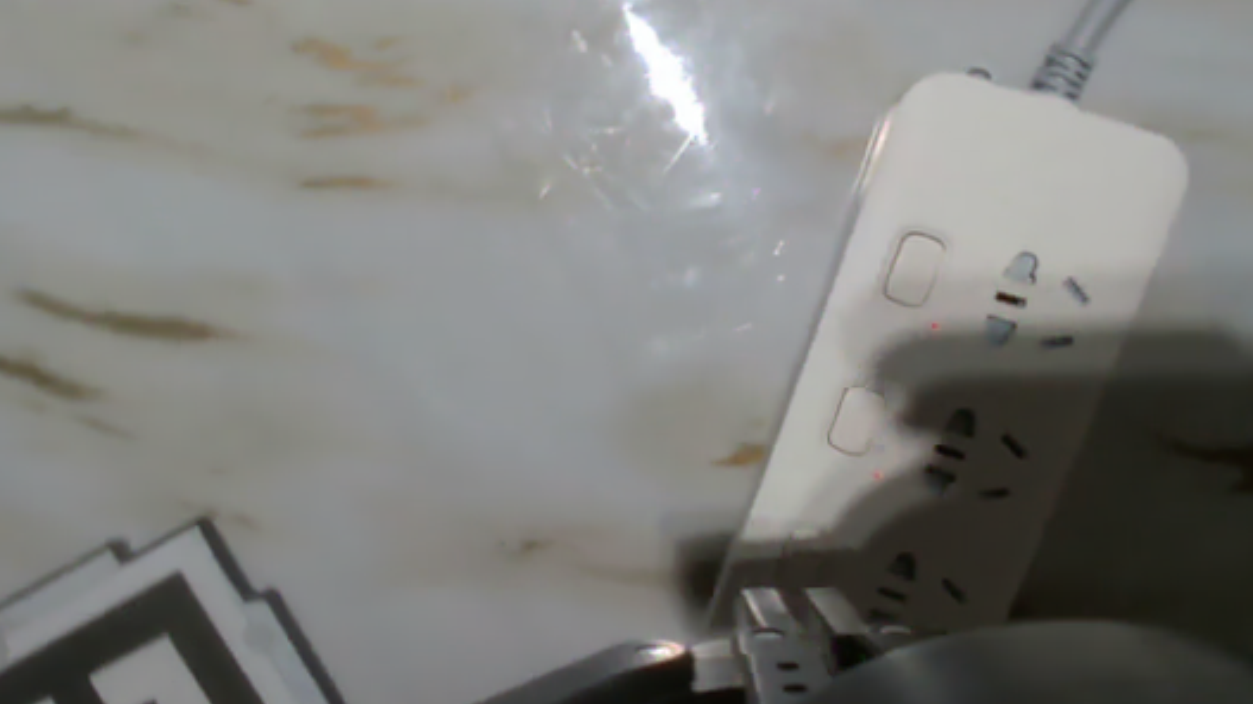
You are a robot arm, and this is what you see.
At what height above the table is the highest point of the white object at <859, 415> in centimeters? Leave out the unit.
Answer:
2.7
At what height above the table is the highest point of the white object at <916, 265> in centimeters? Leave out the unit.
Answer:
2.7
